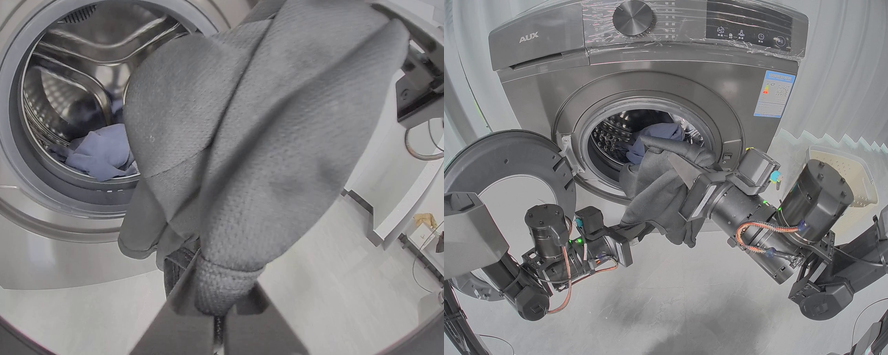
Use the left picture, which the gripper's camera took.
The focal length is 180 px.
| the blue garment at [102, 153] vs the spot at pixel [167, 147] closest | The spot at pixel [167, 147]. |
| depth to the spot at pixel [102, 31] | 26 centimetres. |
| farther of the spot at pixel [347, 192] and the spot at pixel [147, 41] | The spot at pixel [347, 192]. |
